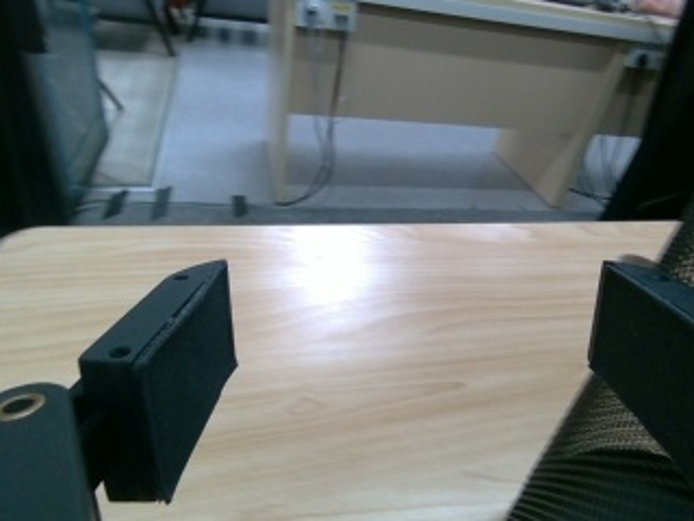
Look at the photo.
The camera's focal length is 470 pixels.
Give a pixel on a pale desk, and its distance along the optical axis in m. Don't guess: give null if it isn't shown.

(454, 87), 1.53 m

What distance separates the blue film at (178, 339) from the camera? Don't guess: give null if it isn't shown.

null

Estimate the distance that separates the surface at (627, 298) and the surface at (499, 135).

That's roughly 2.43 m.

